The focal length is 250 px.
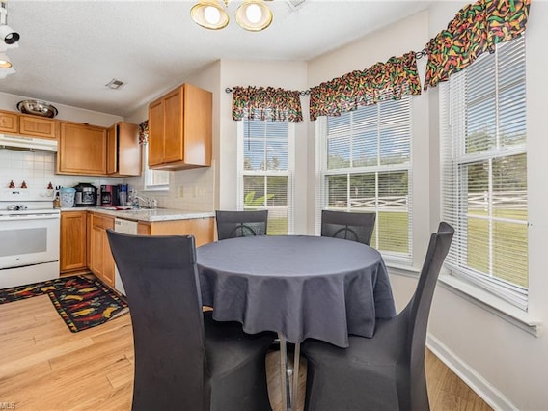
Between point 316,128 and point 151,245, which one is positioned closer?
point 151,245

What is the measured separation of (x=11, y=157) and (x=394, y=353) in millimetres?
5137

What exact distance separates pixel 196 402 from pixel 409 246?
193 cm

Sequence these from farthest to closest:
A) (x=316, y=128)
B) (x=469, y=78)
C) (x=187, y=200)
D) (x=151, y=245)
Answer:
(x=187, y=200)
(x=316, y=128)
(x=469, y=78)
(x=151, y=245)

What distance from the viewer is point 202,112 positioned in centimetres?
280

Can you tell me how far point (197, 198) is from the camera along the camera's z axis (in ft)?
10.2

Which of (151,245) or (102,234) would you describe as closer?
(151,245)

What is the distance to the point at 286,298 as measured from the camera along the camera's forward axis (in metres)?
1.03

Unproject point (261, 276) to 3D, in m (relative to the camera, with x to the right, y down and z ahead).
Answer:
(-0.05, 0.29, 1.05)

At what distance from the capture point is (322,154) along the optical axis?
2.68 meters

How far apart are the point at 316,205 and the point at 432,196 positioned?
1.10m

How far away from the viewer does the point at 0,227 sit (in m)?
3.10

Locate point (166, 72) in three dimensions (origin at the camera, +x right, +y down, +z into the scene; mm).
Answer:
(-1297, -1612, 3125)

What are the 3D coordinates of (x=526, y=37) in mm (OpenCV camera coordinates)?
(1262, -842, 1220)

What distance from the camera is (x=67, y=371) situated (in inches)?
65.8

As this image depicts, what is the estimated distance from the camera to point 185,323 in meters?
0.95

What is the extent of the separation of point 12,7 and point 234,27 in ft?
5.53

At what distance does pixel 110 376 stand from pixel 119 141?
3527 millimetres

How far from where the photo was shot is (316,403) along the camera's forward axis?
106 cm

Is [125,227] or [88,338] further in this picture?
[125,227]

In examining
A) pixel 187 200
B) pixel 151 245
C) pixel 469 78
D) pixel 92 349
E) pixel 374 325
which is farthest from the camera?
pixel 187 200

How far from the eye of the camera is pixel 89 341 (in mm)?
2037

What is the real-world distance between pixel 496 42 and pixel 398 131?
0.89 metres
